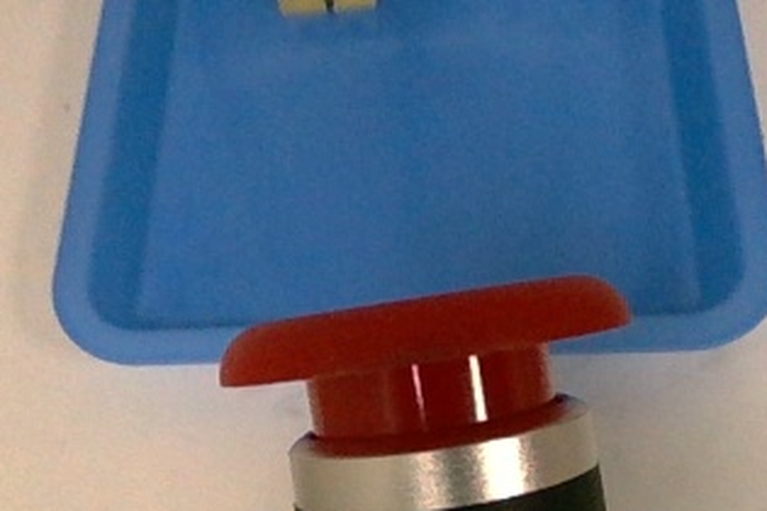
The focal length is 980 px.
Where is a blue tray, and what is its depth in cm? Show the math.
Location: (454, 137)
Edge pixels: (93, 64), (746, 64)
Apparent size = 746 - 93 = 653 px
Actual size ≈ 25.9 cm
Depth = focal length · actual size / apparent size = 980 · 25.9 / 653 = 38.9 cm
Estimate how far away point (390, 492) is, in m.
0.081
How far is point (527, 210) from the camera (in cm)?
38.4
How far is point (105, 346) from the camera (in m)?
0.345
